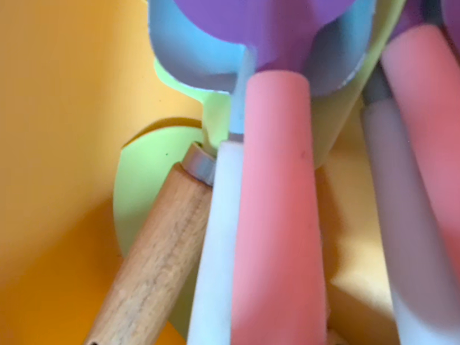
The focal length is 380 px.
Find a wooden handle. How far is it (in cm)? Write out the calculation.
Location: (163, 255)
Edge pixels: (117, 273), (174, 303)
Size in pixels = sqrt((174 - 117)^2 + (303 - 273)^2) = 64 px
True size ≈ 2.3 cm
Depth = focal length * true size / size in pixels = 380 * 2.3 / 64 = 13.7 cm
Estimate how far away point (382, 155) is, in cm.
11.2
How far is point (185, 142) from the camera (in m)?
0.159
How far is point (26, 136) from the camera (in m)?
0.147
